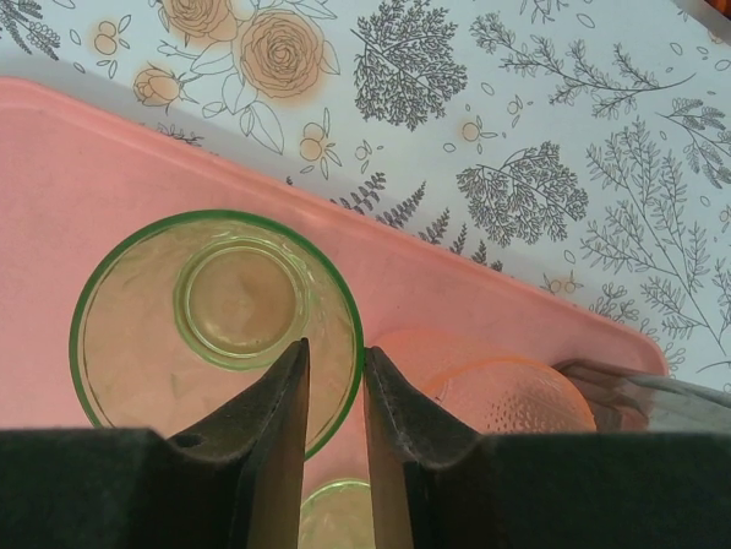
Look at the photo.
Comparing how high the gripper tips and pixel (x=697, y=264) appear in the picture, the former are lower.
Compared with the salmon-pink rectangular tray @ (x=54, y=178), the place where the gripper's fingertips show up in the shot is lower.
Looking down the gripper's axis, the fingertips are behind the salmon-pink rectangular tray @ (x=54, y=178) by 88 mm.
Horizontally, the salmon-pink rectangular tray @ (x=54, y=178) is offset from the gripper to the left.
